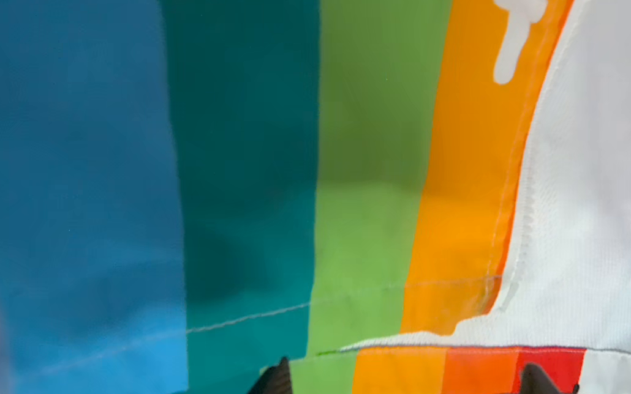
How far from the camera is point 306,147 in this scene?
4.49 inches

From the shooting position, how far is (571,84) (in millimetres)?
120

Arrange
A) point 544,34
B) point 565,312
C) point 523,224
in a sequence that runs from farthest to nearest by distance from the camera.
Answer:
point 565,312, point 523,224, point 544,34

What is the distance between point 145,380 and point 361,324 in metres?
0.07

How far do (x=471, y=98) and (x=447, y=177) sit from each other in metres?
0.03

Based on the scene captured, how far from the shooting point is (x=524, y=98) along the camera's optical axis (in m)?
0.12

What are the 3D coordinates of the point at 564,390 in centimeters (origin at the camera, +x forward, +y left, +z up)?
(19.0, -12.2, -8.9)

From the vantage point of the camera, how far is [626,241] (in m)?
0.16

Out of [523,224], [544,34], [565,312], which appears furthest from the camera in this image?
[565,312]

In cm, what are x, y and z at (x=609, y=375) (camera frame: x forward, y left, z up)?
(18.9, -14.7, -8.4)

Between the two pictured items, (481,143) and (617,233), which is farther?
(617,233)

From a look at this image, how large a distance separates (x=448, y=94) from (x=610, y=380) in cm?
17.5

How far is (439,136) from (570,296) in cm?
10.4

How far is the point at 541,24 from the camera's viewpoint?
0.353 feet

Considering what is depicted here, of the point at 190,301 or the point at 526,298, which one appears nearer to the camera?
the point at 190,301

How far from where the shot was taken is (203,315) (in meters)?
0.13

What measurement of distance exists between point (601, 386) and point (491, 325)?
0.09 m

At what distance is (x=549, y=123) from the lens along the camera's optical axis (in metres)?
0.12

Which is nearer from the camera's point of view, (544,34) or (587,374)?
(544,34)

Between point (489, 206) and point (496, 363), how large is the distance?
75 mm

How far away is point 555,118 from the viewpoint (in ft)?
0.41

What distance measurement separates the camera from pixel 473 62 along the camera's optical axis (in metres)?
0.11

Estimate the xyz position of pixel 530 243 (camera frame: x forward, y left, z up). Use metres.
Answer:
(0.148, -0.083, -0.017)
